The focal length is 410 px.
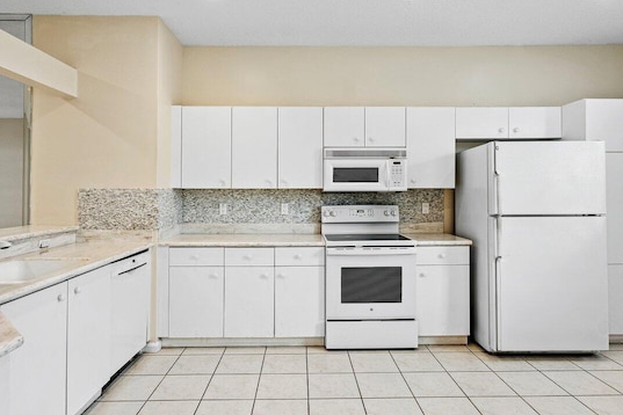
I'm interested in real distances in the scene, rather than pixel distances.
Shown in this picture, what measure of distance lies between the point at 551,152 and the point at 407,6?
60.7 inches

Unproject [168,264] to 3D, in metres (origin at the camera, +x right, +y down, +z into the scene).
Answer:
(-1.15, 0.46, 3.22)

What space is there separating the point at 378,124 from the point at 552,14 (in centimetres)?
156

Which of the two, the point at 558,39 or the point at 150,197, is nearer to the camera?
the point at 150,197

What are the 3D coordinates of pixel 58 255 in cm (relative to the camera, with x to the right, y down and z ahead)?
(-156, 30, 244)

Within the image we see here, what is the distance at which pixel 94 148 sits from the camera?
3138mm

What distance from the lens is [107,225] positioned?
3.13 meters

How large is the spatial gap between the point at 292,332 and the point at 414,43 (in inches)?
111

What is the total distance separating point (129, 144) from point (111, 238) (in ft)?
2.48

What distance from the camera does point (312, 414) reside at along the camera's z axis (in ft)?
7.52

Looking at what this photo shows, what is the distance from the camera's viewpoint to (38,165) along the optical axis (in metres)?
3.11

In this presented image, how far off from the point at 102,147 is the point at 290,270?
1.79 metres

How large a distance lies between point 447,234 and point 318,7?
7.50 feet

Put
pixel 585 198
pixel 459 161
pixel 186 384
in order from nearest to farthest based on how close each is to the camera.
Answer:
pixel 186 384 < pixel 585 198 < pixel 459 161

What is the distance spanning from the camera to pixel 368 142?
3.60 metres

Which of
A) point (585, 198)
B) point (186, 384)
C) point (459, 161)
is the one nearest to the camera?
point (186, 384)

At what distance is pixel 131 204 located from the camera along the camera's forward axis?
124 inches

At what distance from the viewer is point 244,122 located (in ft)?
11.6

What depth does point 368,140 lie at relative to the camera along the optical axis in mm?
3599

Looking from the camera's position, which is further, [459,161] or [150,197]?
[459,161]

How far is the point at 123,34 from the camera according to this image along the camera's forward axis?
10.3ft

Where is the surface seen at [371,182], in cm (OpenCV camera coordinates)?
(52, -22, 355)

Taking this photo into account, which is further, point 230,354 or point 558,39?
point 558,39
